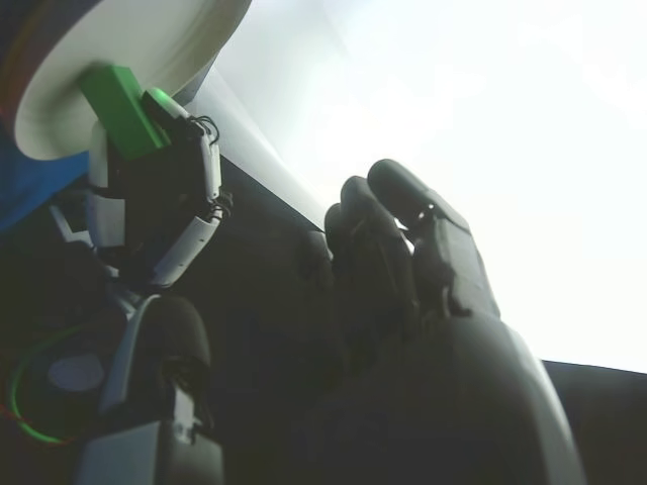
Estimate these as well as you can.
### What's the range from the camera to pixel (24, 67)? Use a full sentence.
From the viewpoint of this photo, pixel (24, 67) is 0.144 m away.

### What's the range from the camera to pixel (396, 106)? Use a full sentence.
From the viewpoint of this photo, pixel (396, 106) is 0.413 m away.

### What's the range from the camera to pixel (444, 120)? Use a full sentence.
From the viewpoint of this photo, pixel (444, 120) is 0.406 m away.

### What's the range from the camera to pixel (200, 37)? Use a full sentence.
From the viewpoint of this photo, pixel (200, 37) is 0.282 m away.

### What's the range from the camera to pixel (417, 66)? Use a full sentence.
From the viewpoint of this photo, pixel (417, 66) is 0.367 m away.

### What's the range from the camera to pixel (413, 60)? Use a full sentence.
From the viewpoint of this photo, pixel (413, 60) is 0.363 m away.

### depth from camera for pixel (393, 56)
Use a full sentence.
From where the picture was taken, pixel (393, 56) is about 0.367 m away.

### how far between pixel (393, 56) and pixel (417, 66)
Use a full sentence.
The estimated distance from pixel (417, 66) to pixel (393, 56) is 0.028 m.

